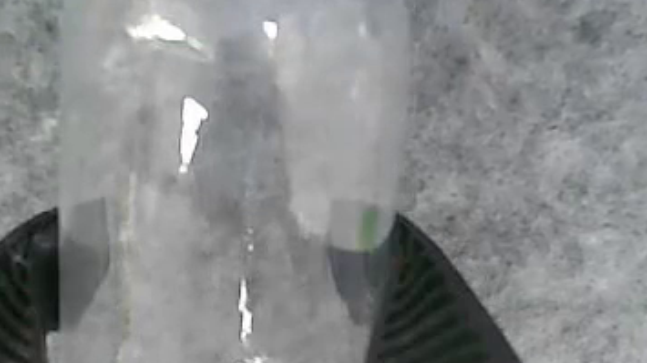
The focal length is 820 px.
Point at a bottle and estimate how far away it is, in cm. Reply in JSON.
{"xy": [236, 35], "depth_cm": 12.0}
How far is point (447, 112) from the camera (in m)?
0.14
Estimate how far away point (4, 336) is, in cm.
10.0
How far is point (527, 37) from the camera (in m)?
0.14
